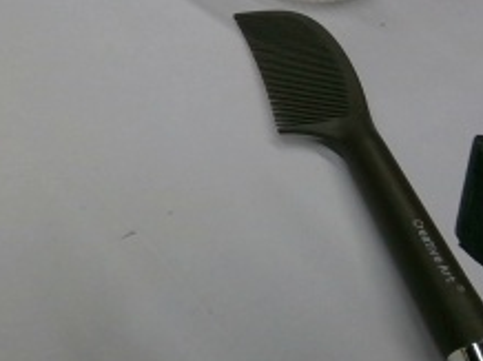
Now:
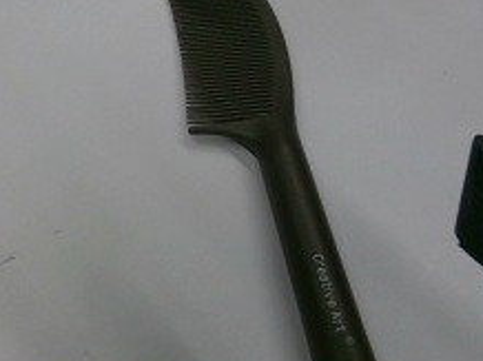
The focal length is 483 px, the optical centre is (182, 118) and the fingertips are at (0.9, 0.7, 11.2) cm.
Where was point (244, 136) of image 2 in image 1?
[328, 134]
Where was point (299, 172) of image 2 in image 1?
[384, 158]
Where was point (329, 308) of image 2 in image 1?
[436, 263]
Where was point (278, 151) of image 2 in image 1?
[361, 144]
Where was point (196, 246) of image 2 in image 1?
[296, 224]
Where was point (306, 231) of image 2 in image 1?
[400, 205]
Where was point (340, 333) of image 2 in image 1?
[450, 282]
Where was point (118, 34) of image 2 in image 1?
[202, 58]
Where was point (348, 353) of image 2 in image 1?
[461, 299]
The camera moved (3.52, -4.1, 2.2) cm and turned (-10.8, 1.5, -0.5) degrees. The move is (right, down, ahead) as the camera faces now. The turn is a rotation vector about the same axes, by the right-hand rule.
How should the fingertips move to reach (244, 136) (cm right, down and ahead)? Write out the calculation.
Match in image 1: (328, 134)
Lens distortion: small
With the camera's turn undone = (328, 134) rotated by (10.8, -1.5, 0.5) degrees = (316, 44)
Parallax in y = 44 - 136 = -92 px
Pixels from centre = 44 - 118 = -74 px
Depth = (focal length * move down - pixels from centre * move ahead) / parallax = (483 * (-4.1) - (-74) * 2.2) / (-92) = (-1980.3 - (-162.8)) / (-92) = -1817.5 / (-92) = 19.8 cm
Right of the camera = (x - centre x) * depth / focal length = (244 - 182) * 19.8 / 483 = 2.5 cm
Down from the camera = (y - centre y) * depth / focal length = (136 - 118) * 19.8 / 483 = 0.7 cm
From the fingertips = (right, down, depth) - fingertips = (2.5, 0.7, 19.8) - (0.9, 0.7, 11.2) = (1.6, 0.0, 8.6) cm
Would closing now pinch that exact spot? no
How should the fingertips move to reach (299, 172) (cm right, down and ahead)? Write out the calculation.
Match in image 1: (384, 158)
Lens distortion: small
With the camera's turn undone = (384, 158) rotated by (10.8, -1.5, 0.5) degrees = (370, 68)
Parallax in y = 68 - 172 = -104 px
Pixels from centre = 68 - 118 = -50 px
Depth = (focal length * move down - pixels from centre * move ahead) / parallax = (483 * (-4.1) - (-50) * 2.2) / (-104) = (-1980.3 - (-110)) / (-104) = -1870.3 / (-104) = 18.0 cm
Right of the camera = (x - centre x) * depth / focal length = (299 - 182) * 18.0 / 483 = 4.4 cm
Down from the camera = (y - centre y) * depth / focal length = (172 - 118) * 18.0 / 483 = 2.0 cm
From the fingertips = (right, down, depth) - fingertips = (4.4, 2.0, 18.0) - (0.9, 0.7, 11.2) = (3.5, 1.3, 6.8) cm
Would closing now pinch that exact spot? no
